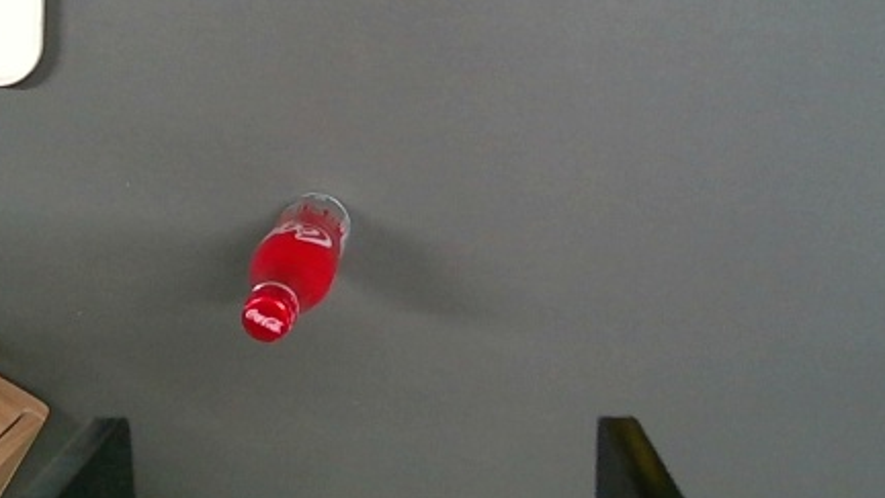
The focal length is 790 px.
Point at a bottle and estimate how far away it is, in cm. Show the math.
Pixel: (298, 259)
Endpoints: (256, 249), (330, 286)
Span in pixels = √((330 − 256)² + (286 − 249)²) = 83 px
True span ≈ 5.1 cm
Distance = focal length × true span ÷ span in pixels = 790 × 5.1 ÷ 83 = 48.5 cm
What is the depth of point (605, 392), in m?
0.636
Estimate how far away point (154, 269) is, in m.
0.619
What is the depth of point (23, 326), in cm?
62.9
